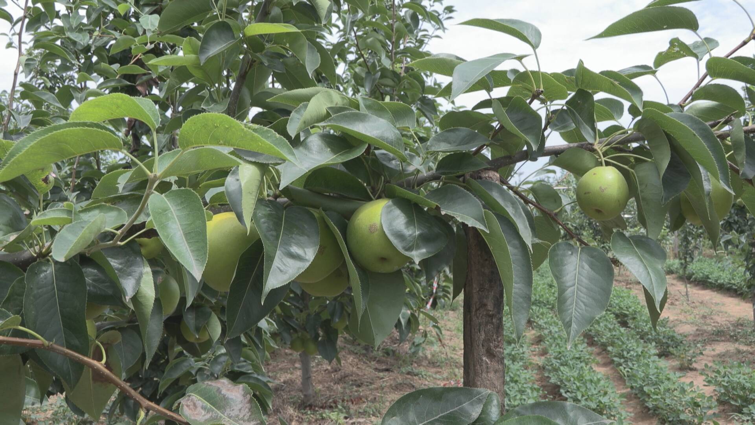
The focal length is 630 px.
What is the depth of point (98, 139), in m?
0.548
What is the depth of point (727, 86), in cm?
72.6
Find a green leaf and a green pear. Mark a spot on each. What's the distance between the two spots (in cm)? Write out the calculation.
Green leaf: pixel (512, 267), depth: about 62.1 cm
Green pear: pixel (225, 249), depth: about 63.7 cm
Offset across the image: about 28.8 cm
Depth offset = 63.7 - 62.1 = 1.6 cm
Distance = sqrt(offset across the image^2 + depth offset^2) = sqrt(28.8^2 + 1.6^2) = 28.8 cm
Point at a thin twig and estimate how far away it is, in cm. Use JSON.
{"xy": [544, 212], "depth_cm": 77.1}
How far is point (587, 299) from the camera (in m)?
0.642
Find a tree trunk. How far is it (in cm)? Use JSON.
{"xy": [484, 314], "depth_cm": 72.0}
